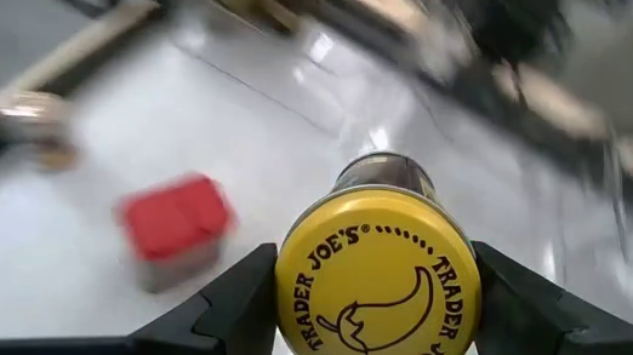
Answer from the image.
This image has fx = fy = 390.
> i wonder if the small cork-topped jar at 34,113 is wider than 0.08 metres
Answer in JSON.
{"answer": false}
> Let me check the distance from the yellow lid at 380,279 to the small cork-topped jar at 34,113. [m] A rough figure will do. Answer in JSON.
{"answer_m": 0.31}
